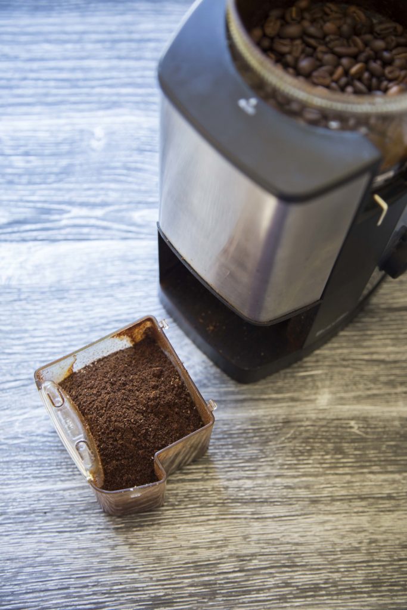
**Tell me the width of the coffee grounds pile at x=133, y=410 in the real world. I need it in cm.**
8.3cm

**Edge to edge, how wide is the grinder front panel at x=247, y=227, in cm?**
12.7cm

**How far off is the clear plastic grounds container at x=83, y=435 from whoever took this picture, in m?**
0.702m

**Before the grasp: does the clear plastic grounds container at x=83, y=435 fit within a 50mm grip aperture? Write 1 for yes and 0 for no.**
0

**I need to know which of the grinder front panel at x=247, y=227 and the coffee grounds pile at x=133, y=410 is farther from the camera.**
The coffee grounds pile

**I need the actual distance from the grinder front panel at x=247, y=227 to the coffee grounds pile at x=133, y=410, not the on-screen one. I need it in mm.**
176mm

